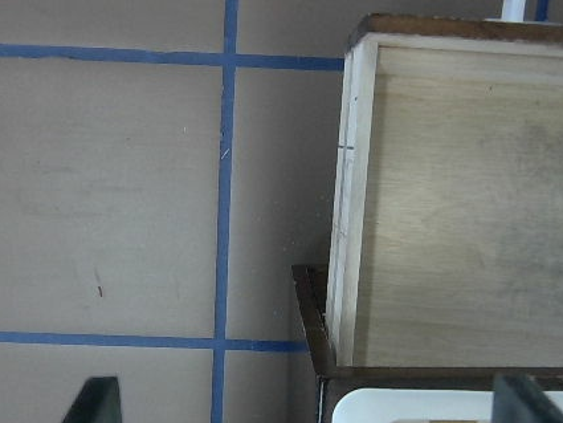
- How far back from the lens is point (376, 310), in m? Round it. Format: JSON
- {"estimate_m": 0.39}
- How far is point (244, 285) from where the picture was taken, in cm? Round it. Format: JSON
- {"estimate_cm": 52}
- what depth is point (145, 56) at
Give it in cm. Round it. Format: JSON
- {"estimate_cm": 48}
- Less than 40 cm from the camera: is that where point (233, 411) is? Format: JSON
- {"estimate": false}
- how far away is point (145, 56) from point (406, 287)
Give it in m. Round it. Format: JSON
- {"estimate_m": 0.27}
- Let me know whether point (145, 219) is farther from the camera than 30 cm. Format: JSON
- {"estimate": true}
